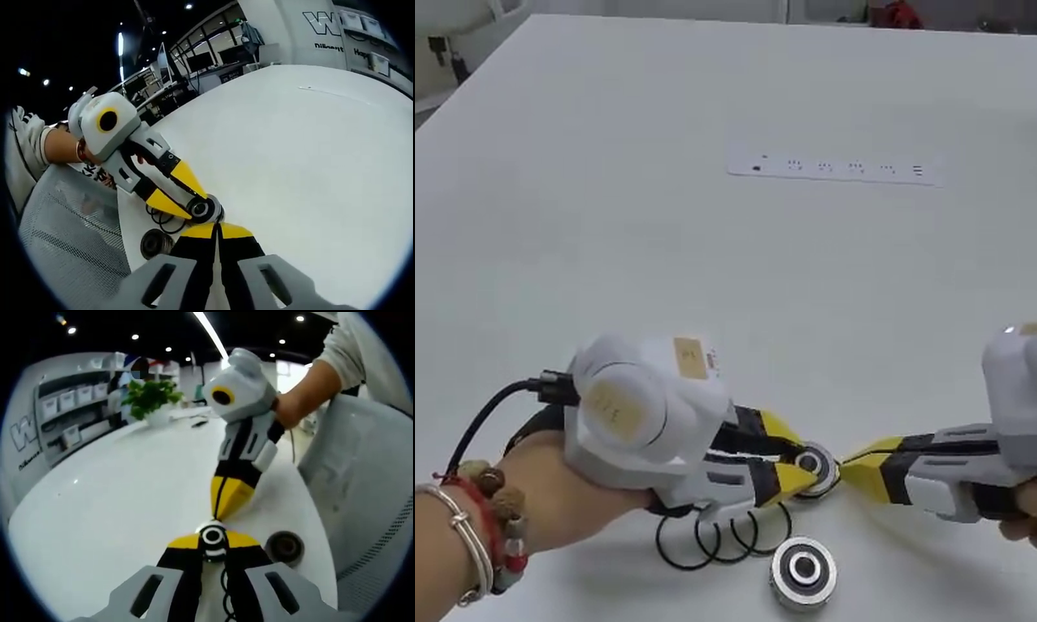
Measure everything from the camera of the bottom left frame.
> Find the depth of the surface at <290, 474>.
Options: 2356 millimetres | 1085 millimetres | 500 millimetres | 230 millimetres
230 millimetres
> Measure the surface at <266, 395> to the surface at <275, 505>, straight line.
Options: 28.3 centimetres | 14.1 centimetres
14.1 centimetres
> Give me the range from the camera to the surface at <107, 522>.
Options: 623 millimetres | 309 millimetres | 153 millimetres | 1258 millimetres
153 millimetres
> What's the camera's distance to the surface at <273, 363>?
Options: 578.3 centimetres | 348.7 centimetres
348.7 centimetres
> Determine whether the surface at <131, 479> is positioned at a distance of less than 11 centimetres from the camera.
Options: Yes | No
No
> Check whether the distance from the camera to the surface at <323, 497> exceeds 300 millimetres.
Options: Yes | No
No
